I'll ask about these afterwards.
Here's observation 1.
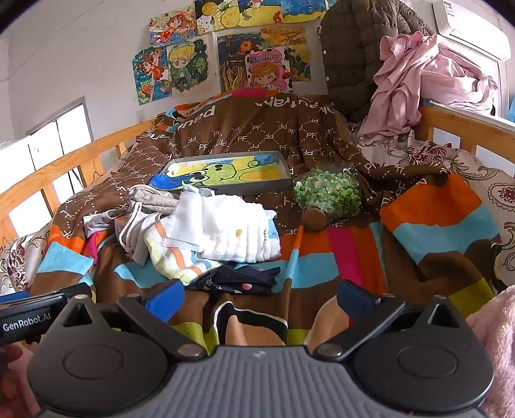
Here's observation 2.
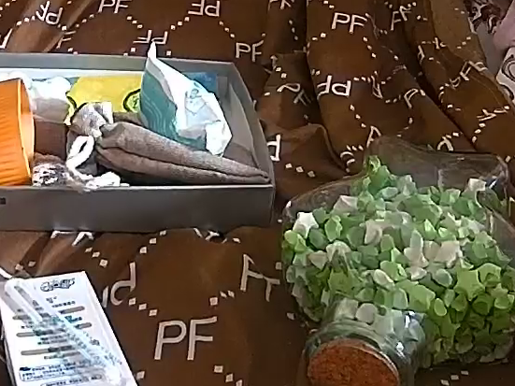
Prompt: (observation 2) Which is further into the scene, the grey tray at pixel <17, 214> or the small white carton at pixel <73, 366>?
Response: grey tray

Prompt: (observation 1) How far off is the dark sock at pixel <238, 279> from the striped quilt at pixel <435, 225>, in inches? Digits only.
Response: 11.6

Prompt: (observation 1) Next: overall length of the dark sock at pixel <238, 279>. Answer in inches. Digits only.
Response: 3.7

